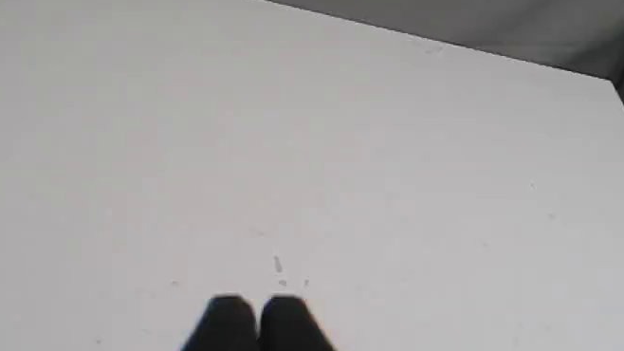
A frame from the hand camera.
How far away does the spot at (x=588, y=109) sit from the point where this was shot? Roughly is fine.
~27 inches
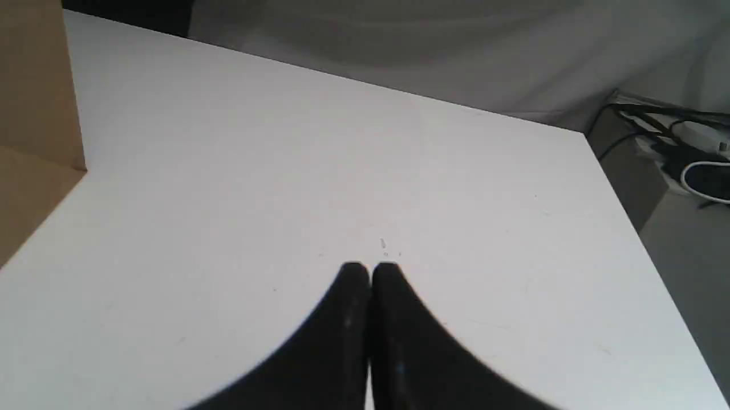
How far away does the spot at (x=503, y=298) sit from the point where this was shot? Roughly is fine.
~16 inches
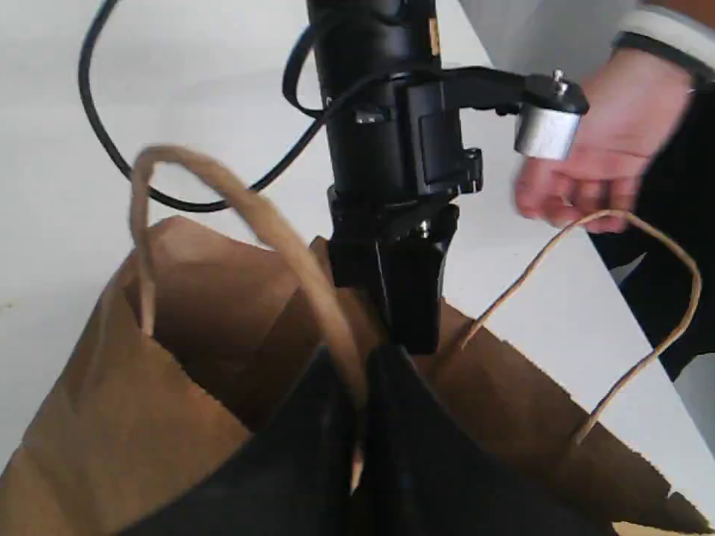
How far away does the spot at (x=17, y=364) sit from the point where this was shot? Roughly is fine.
~19 inches
